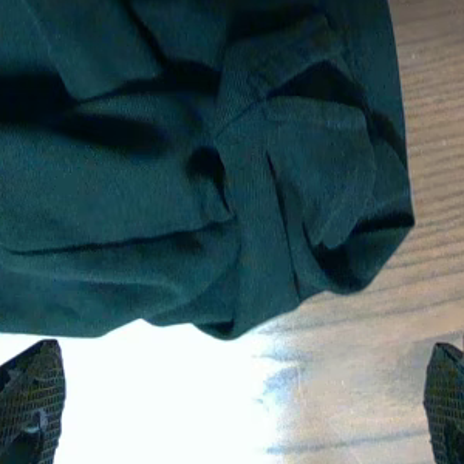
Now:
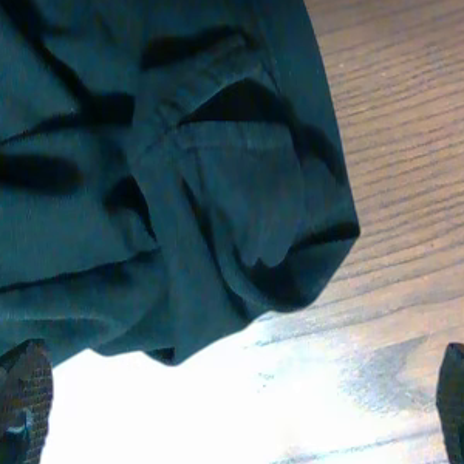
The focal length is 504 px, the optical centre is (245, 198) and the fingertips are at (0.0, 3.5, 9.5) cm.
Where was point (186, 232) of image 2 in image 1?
[264, 204]
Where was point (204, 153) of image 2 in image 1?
[288, 128]
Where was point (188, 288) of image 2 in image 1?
[258, 261]
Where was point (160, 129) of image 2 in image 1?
[249, 99]
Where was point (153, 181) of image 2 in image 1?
[237, 151]
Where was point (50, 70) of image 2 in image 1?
[137, 33]
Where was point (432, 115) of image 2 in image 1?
out of view
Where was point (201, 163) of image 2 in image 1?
[285, 137]
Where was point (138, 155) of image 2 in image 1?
[224, 123]
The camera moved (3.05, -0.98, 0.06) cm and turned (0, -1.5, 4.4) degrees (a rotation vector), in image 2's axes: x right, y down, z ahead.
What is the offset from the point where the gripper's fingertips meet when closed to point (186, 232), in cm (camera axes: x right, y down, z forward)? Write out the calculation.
Same point in image 1: (264, 204)
Lens distortion: small
Without the rotation = (264, 204) rotated by (0, 1.5, -4.4) degrees = (278, 202)
Shift in x = 278 - 186 = 92 px
Pixels from centre = 278 - 245 = 33 px
Depth = (focal length * move right - pixels from centre * move ahead) / shift = (504 * 3.05 - 33 * 0.06) / 92 = (1537.2 - 1.98) / 92 = 1535.22 / 92 = 16.7 cm
Right of the camera = (x - centre x) * depth / focal length = (186 - 245) * 16.7 / 504 = -2.0 cm
Down from the camera = (y - centre y) * depth / focal length = (232 - 198) * 16.7 / 504 = 1.1 cm
Offset = (right, down, depth) - fingertips = (-2.0, 1.1, 16.7) - (0.0, 3.5, 9.5) = (-2.0, -2.4, 7.2) cm
Would the fingertips close on that exact spot? no
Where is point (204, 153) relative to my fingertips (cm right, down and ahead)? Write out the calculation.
Same point in image 1: (288, 128)
Lens distortion: small
Without the rotation = (288, 128) rotated by (0, 1.5, -4.4) degrees = (296, 124)
Shift in x = 296 - 204 = 92 px
Pixels from centre = 296 - 245 = 51 px
Depth = (focal length * move right - pixels from centre * move ahead) / shift = (504 * 3.05 - 51 * 0.06) / 92 = (1537.2 - 3.06) / 92 = 1534.14 / 92 = 16.7 cm
Right of the camera = (x - centre x) * depth / focal length = (204 - 245) * 16.7 / 504 = -1.4 cm
Down from the camera = (y - centre y) * depth / focal length = (153 - 198) * 16.7 / 504 = -1.5 cm
Offset = (right, down, depth) - fingertips = (-1.4, -1.5, 16.7) - (0.0, 3.5, 9.5) = (-1.4, -5.0, 7.2) cm
Would the fingertips close on that exact spot? no
